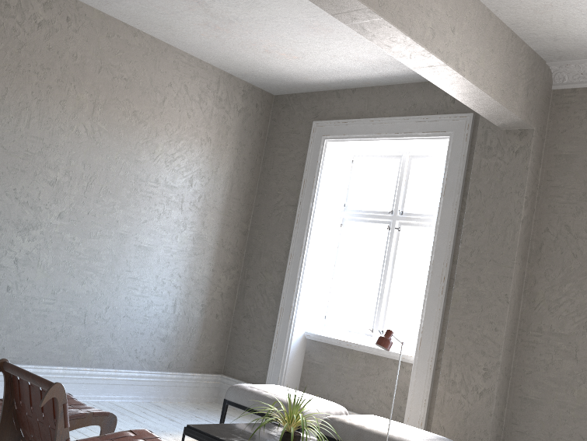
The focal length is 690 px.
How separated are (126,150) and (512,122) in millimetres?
3265

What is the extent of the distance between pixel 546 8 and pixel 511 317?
2.16m

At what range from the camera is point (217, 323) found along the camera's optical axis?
7.03 metres

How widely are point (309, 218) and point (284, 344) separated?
48.4 inches

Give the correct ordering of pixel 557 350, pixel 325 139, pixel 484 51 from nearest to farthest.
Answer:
1. pixel 484 51
2. pixel 557 350
3. pixel 325 139

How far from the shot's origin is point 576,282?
4.96 metres

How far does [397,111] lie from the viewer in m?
6.30

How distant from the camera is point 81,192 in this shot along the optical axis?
581 cm

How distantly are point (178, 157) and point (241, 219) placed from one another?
104cm

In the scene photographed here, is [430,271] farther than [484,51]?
Yes

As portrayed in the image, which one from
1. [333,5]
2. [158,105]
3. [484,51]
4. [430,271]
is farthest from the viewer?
[158,105]

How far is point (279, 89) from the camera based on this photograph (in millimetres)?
7181

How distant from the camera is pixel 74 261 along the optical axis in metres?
5.80

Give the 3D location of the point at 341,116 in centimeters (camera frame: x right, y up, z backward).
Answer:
(47, 102, -674)

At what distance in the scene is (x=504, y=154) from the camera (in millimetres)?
5298

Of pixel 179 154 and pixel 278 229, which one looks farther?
pixel 278 229

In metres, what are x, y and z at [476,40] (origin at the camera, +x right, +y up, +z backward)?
(1.18, 1.16, -4.46)

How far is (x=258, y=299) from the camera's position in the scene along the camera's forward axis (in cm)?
699

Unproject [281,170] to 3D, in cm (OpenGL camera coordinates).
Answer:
(-13, 52, -714)

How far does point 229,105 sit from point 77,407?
12.4 ft

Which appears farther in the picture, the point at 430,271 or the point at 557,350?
the point at 430,271

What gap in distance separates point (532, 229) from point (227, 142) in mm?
3149

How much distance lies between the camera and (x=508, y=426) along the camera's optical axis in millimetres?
5067
